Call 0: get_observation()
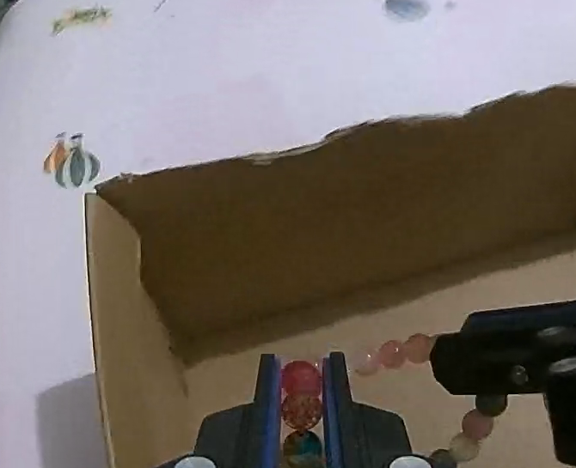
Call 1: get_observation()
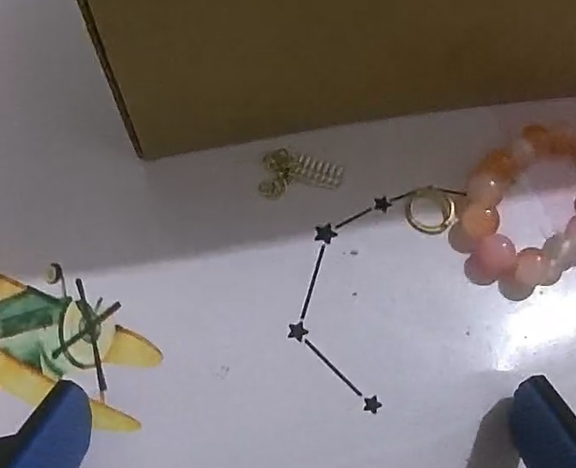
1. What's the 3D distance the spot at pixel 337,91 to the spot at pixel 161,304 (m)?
0.071 m
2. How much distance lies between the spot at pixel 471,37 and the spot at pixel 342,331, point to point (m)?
0.082 m
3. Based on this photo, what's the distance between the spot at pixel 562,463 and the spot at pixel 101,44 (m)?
0.128 m
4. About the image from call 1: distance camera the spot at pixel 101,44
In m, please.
0.107 m
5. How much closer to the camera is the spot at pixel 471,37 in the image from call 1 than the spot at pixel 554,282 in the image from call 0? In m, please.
0.098 m
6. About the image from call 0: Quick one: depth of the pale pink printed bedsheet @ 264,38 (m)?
0.353 m
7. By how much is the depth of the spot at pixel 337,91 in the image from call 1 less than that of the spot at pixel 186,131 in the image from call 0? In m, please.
0.163 m
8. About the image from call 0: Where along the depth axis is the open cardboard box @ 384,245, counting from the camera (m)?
0.210 m
